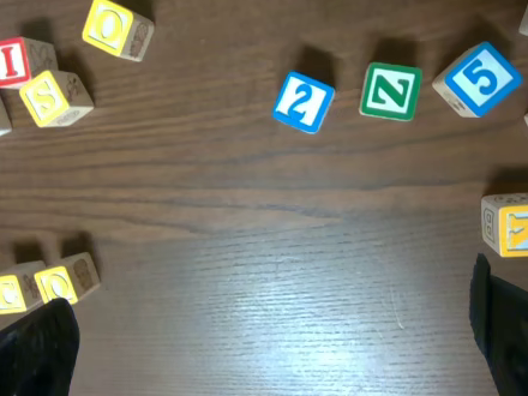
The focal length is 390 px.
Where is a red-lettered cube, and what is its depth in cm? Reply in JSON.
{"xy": [22, 55], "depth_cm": 26.4}
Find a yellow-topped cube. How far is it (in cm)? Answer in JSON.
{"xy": [521, 229], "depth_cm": 22.1}
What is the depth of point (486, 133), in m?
0.244
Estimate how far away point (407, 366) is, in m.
0.279
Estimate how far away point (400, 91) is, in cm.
22.2
